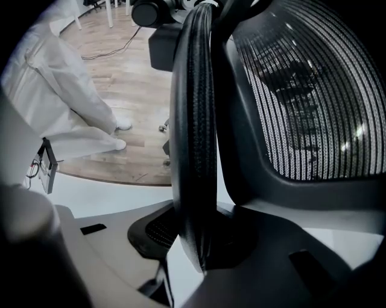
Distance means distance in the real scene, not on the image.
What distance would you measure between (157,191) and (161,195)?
7.6cm

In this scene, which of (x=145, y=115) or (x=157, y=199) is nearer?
(x=157, y=199)

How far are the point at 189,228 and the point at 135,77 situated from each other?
133.2 centimetres

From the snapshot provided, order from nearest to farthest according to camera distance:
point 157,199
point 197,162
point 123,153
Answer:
point 197,162 < point 157,199 < point 123,153

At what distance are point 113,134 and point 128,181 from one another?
0.494m

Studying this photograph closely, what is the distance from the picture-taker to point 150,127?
0.866 m

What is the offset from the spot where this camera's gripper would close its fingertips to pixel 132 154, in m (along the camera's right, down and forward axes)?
(-0.602, -0.056, 0.695)

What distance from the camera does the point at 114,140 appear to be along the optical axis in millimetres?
724

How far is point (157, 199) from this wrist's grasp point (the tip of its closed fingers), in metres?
0.690

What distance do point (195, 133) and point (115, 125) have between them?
3.482 ft

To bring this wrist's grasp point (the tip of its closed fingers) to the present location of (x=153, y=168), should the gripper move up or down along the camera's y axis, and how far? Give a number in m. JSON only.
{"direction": "down", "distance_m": 0.100}

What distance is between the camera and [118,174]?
0.744m

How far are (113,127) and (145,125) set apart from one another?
0.319 metres

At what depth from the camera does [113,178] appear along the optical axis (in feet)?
2.357

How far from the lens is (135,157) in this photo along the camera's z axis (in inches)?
32.17

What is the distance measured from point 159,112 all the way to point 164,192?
0.823 metres

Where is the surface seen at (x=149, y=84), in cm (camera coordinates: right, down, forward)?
(-49.9, -79.6, 82.1)

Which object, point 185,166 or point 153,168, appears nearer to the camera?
point 185,166

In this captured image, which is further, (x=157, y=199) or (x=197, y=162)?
(x=157, y=199)

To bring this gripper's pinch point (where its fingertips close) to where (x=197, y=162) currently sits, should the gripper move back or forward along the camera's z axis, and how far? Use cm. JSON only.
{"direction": "back", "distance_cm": 4.6}

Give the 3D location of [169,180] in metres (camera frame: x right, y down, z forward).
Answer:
(-0.265, 0.295, 0.958)

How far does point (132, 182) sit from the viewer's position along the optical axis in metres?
0.797

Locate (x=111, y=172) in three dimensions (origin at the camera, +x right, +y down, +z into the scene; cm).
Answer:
(-81.3, 18.3, 71.3)

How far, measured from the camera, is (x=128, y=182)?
78.1cm

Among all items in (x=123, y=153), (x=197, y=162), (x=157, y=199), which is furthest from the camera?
(x=123, y=153)

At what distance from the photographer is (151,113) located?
85.9 centimetres

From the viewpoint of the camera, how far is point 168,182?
0.948m
